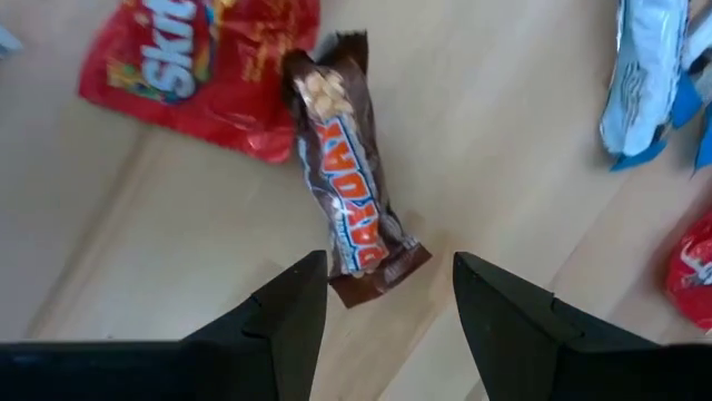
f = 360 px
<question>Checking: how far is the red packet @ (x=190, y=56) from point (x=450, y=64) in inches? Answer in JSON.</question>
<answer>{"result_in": 4}</answer>
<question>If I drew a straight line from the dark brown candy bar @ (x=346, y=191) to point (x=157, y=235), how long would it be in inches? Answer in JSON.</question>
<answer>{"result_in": 3}</answer>
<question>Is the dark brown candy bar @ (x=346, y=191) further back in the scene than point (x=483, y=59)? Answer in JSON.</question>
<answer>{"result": false}</answer>
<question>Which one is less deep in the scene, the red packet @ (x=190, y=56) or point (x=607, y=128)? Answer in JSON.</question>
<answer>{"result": "red packet @ (x=190, y=56)"}</answer>
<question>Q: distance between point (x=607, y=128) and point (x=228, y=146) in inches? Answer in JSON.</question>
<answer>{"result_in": 6}</answer>
